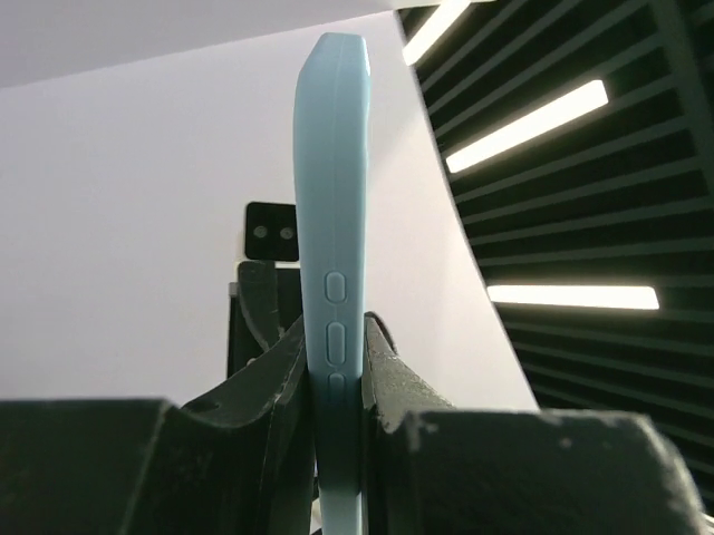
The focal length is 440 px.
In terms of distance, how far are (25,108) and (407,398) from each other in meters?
0.861

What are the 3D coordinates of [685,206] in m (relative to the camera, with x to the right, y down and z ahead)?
(1.307, -0.260, 1.713)

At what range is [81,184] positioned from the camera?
27.94 inches

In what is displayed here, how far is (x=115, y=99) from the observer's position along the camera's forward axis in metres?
0.731

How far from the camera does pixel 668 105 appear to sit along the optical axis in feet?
5.249

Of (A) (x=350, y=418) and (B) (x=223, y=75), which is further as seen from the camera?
(B) (x=223, y=75)

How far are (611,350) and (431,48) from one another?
197.6cm

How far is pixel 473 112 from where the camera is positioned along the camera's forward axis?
2414mm

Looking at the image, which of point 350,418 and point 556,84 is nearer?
point 350,418

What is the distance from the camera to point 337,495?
10.8 centimetres

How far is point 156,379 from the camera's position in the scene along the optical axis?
28.73 inches

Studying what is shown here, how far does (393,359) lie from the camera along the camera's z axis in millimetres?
102

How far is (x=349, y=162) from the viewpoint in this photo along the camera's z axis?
0.235 ft

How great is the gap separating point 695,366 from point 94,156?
7.767 feet

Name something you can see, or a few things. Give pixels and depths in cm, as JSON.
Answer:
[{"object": "case", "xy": [327, 167], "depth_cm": 7.2}]

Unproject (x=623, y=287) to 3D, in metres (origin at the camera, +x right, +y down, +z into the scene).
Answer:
(1.288, 0.069, 2.087)

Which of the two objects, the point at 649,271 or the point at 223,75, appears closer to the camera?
the point at 223,75

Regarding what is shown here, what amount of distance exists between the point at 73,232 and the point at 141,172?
0.145 meters
